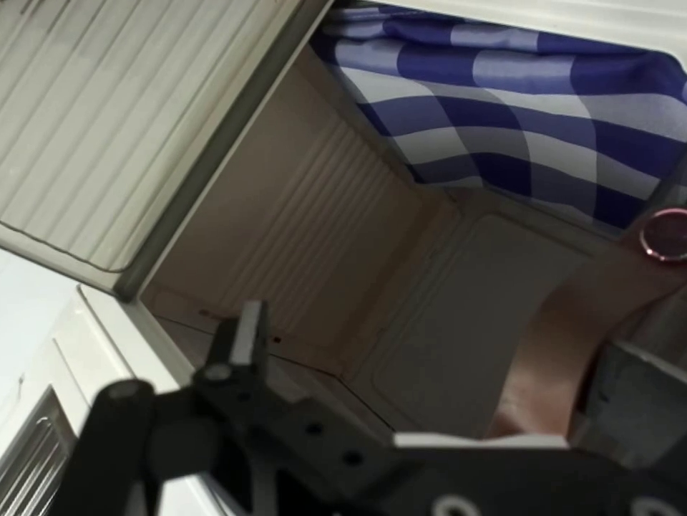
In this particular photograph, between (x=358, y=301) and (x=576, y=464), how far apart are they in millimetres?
388

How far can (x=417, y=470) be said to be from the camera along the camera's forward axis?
0.266ft

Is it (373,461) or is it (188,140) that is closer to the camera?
(373,461)

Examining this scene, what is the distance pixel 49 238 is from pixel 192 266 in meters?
0.11

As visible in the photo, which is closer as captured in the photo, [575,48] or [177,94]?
[575,48]

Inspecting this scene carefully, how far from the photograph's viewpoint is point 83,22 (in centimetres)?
22.7

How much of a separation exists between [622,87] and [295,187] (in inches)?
8.45

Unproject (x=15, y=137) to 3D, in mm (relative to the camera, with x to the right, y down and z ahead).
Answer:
(-148, -54, 228)

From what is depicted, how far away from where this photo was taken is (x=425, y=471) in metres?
0.08

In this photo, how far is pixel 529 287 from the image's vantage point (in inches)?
17.54

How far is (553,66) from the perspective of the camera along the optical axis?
21.9cm

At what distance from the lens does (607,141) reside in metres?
0.27

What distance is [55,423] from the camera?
10.36 inches

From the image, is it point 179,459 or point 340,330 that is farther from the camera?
point 340,330

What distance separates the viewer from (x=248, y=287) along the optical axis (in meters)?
0.39

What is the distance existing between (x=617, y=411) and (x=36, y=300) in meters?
0.99

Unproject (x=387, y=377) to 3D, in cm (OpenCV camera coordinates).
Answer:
(4.0, 11.0, 49.0)
